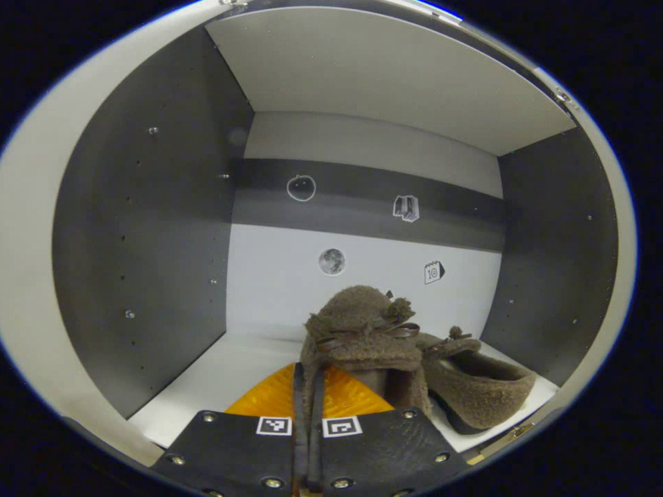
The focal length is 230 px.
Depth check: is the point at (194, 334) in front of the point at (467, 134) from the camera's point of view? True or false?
true

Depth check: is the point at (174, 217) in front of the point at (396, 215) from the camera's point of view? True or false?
true

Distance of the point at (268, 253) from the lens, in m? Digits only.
0.322

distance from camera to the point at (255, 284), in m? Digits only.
0.326

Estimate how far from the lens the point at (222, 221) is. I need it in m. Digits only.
0.284

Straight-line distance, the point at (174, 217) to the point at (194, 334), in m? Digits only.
0.171

